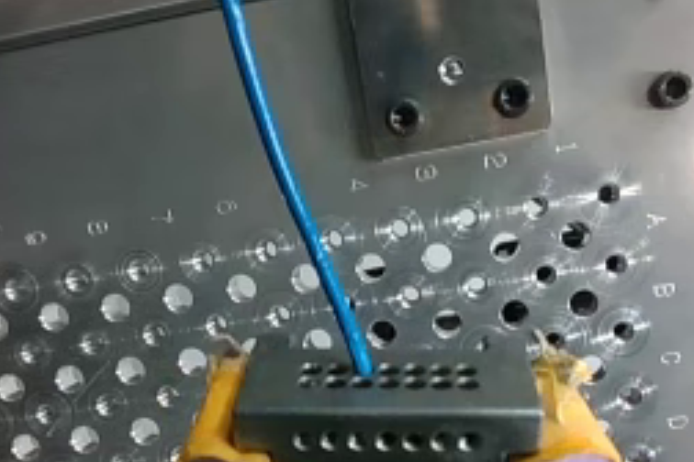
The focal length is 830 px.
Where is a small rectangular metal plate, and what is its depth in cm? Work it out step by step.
Position in the image: (442, 45)
Opposite edges: (361, 79), (544, 52)
Span in pixels = sqrt((544 - 361)^2 + (79 - 52)^2) = 185 px
True span ≈ 5.2 cm
Distance = focal length * true span / span in pixels = 830 * 5.2 / 185 = 23.3 cm
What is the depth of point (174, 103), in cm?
24.5
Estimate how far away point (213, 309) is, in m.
0.26
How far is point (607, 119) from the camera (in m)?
0.24
